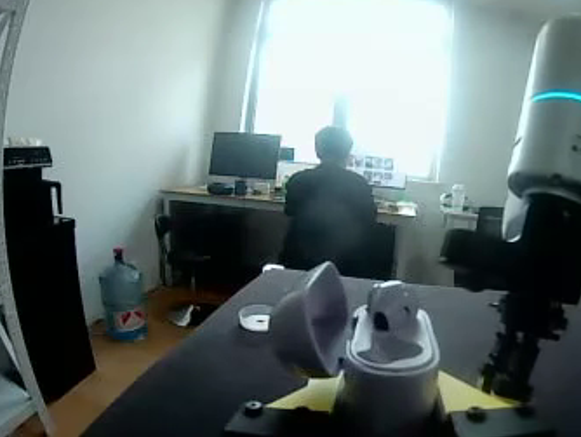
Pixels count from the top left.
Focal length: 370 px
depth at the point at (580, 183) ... 20.4 cm
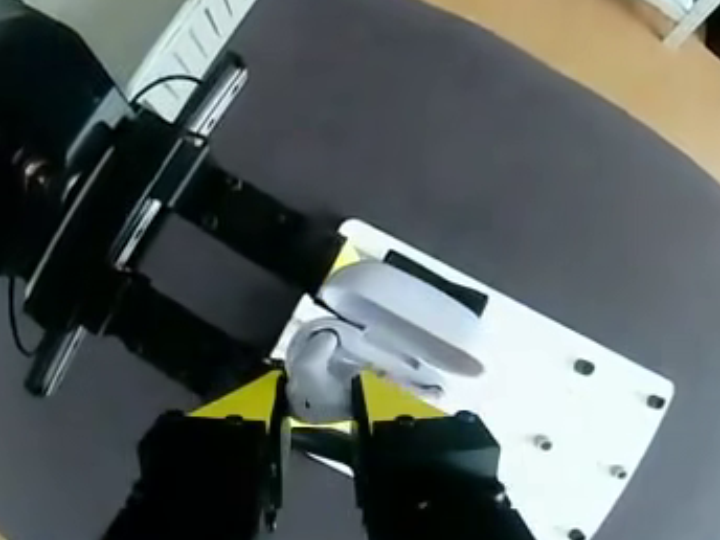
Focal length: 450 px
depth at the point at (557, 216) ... 29.6 cm
